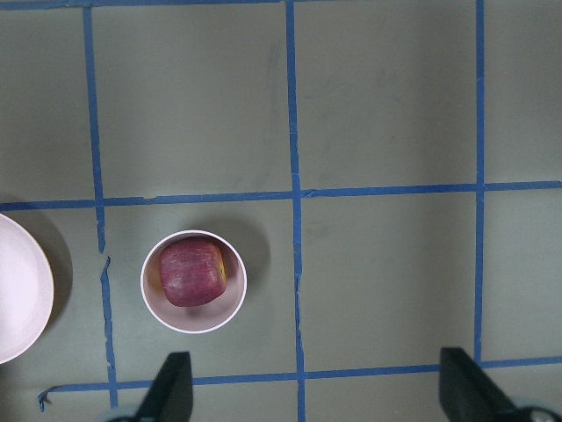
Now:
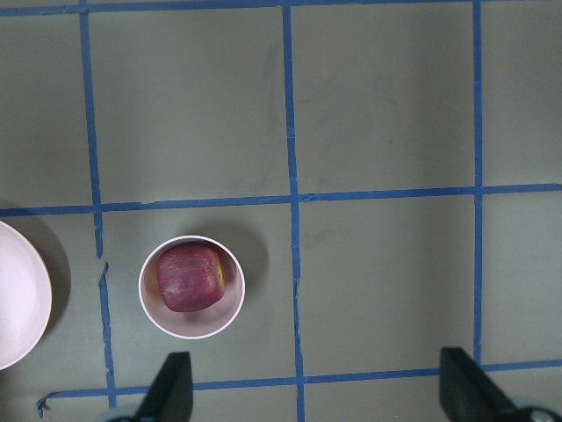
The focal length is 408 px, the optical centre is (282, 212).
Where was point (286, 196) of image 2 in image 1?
[288, 192]
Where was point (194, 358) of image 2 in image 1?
[195, 353]
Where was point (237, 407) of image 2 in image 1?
[238, 402]
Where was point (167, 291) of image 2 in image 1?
[169, 285]
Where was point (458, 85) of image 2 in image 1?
[461, 82]
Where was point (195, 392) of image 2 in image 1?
[196, 387]
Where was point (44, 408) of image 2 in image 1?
[45, 402]
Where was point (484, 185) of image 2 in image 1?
[485, 182]
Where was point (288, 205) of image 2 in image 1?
[290, 201]
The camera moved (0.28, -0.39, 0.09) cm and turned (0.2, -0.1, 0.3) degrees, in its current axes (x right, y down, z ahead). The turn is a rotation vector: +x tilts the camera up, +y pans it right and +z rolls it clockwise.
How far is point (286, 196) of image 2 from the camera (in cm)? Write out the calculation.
Match in image 1: (288, 192)
Lens distortion: small
Without the rotation = (288, 192) rotated by (-0.2, 0.1, -0.3) degrees = (289, 193)
Shift in x = 289 - 286 = 3 px, too small to triangulate
Depth by eye ≈ 51.0 cm
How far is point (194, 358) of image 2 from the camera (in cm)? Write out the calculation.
Match in image 1: (195, 353)
Lens distortion: small
Without the rotation = (195, 353) rotated by (-0.2, 0.1, -0.3) degrees = (196, 355)
Shift in y = 355 - 358 = -3 px, too small to triangulate
Depth by eye ≈ 52.4 cm
